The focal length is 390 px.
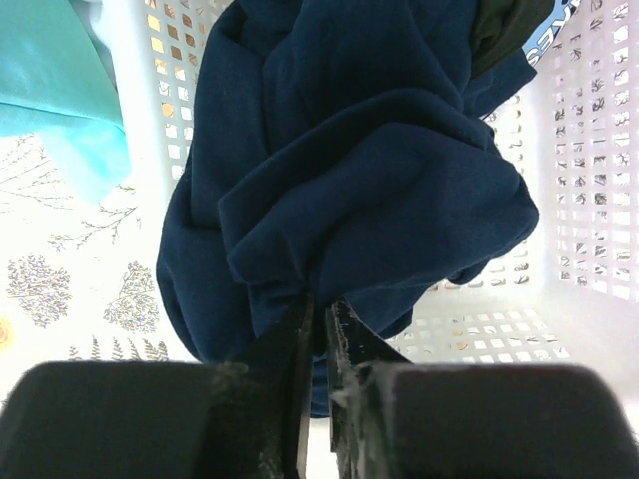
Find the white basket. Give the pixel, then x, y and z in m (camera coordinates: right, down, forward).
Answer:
(589, 200), at (0.158, -0.026, 0.228)

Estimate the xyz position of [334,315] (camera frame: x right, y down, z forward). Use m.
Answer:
(0.003, 0.020, 0.110)

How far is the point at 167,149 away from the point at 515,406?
0.635 feet

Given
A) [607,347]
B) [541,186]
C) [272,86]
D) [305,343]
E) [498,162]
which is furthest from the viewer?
[541,186]

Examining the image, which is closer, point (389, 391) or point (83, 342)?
point (389, 391)

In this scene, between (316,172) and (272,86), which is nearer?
(316,172)

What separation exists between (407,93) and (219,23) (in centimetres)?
11.5

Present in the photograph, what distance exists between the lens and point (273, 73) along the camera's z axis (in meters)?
0.172

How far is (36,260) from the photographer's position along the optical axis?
1.035ft

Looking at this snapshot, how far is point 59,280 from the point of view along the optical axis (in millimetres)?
316

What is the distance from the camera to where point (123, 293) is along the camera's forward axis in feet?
1.024

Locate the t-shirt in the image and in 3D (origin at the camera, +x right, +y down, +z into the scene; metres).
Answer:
(349,180), at (0.009, -0.021, 0.126)

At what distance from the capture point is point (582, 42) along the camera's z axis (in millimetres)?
214

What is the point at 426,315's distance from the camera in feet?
0.934

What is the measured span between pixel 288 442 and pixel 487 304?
25.0 cm

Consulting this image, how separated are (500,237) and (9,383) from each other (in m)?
0.408

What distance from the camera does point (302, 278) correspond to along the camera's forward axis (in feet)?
0.438

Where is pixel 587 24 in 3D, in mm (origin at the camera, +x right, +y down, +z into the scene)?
(143, -119, 209)

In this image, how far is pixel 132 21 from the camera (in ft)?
0.586
